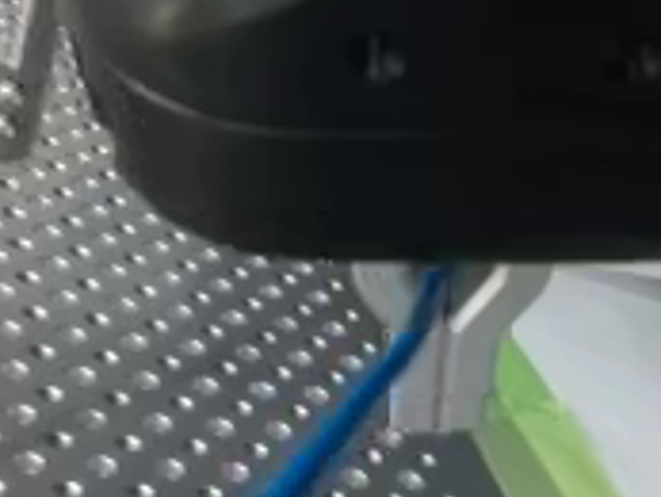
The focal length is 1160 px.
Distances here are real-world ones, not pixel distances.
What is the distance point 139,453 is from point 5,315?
0.224 ft

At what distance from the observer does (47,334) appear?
1.184 feet

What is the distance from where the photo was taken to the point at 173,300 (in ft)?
1.323

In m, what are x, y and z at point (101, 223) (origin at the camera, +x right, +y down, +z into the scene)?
(-0.084, -0.009, 0.430)

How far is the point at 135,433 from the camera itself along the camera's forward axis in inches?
13.17

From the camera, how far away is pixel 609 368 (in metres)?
0.478

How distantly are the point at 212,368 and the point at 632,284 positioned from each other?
27.2cm

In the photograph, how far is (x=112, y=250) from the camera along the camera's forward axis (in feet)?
1.369

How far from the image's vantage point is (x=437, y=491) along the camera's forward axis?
361 millimetres

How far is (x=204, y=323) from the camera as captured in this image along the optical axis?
0.397 meters

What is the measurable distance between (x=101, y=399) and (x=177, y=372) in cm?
3.2

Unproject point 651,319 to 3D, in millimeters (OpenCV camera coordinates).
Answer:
(151, 33, 542)

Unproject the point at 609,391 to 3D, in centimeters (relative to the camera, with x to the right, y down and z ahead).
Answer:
(11.2, 5.7, 46.0)

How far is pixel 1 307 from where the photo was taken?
364 mm

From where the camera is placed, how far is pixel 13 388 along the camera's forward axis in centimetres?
33.3
